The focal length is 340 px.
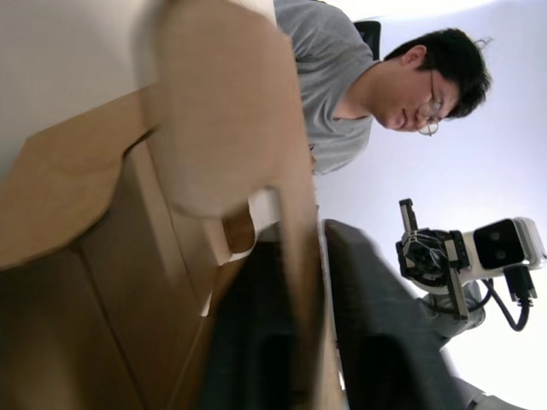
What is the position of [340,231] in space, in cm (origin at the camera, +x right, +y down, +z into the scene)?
(1.6, 0.6, 8.0)

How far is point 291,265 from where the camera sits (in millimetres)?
66

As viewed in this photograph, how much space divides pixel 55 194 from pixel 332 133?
2.817 ft

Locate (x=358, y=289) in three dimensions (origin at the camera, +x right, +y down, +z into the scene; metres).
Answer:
(0.016, 0.016, 0.063)

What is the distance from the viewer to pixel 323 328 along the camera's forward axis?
76 millimetres

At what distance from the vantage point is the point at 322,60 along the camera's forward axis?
34.01 inches

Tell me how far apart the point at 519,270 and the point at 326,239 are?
282 mm

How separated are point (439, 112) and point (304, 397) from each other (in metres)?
0.870

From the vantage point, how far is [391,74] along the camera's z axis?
823mm

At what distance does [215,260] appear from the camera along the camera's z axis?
7.97 inches

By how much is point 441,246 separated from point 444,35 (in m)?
0.712

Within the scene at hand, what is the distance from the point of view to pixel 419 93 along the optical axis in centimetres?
80.0

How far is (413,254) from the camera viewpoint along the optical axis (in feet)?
0.972

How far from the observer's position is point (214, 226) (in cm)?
21.2

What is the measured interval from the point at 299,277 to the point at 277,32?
0.162ft

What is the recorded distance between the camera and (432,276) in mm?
300

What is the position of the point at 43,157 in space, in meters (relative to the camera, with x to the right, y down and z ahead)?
(-0.061, -0.012, 0.088)
